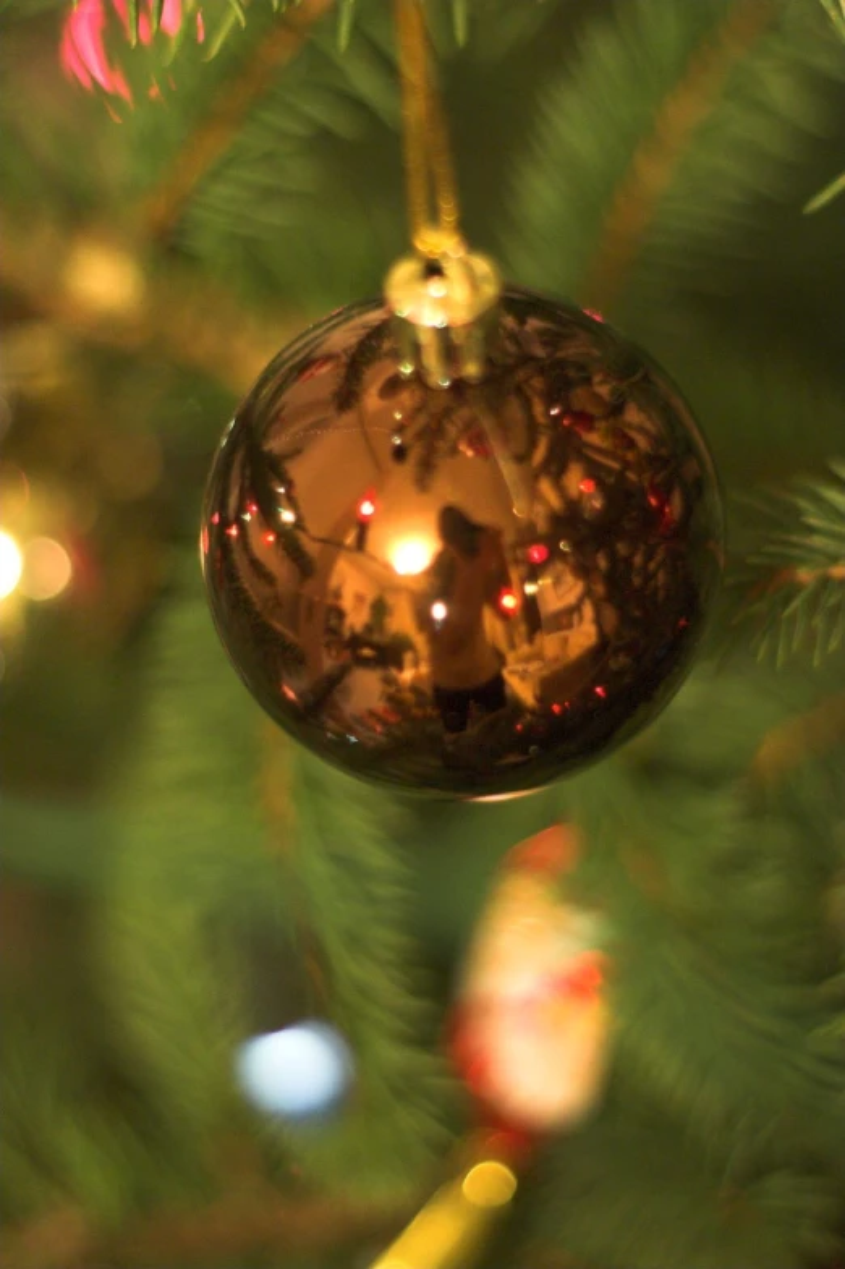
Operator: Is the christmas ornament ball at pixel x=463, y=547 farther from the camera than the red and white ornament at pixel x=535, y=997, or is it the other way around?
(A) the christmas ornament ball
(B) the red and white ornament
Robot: (B)
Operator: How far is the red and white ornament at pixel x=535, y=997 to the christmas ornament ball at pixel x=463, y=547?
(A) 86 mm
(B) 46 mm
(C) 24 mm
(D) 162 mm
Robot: (D)
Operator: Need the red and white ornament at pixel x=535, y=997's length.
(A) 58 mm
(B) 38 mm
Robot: (A)
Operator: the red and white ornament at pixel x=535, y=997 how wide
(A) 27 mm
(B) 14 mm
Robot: (A)
